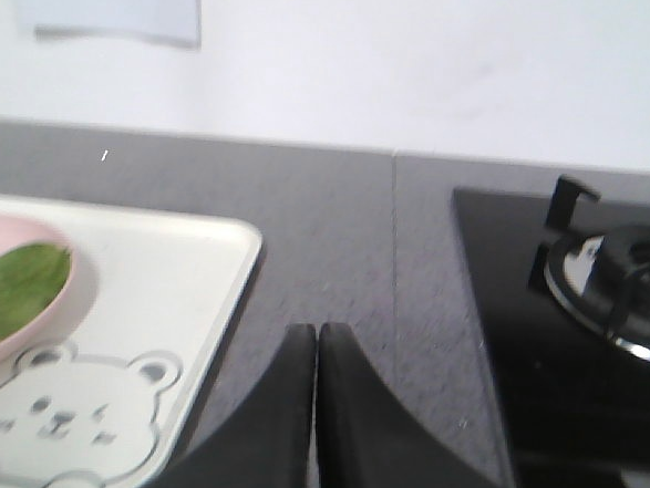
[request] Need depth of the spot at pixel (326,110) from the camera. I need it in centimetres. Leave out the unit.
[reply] 66.6
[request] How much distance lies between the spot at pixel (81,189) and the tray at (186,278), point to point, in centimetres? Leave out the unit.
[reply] 20.2
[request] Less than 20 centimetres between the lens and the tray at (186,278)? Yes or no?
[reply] no
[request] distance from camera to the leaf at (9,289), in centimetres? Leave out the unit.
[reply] 37.2
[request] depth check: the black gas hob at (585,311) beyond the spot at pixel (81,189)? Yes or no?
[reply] no
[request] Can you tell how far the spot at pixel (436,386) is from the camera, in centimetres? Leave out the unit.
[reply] 34.7
